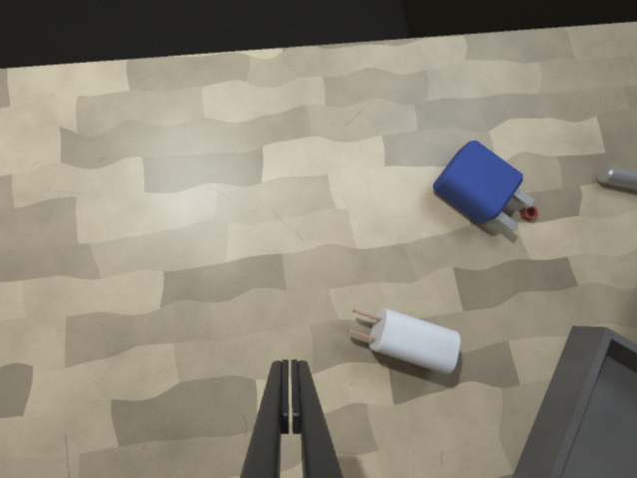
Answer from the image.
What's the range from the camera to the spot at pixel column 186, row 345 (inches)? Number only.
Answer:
9.1
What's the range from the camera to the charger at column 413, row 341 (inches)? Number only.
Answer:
8.9
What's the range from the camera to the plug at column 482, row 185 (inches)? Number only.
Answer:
10.0
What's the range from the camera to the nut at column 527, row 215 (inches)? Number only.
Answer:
10.9
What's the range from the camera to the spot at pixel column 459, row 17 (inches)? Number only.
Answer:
45.8
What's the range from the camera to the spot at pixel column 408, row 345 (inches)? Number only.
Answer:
8.8
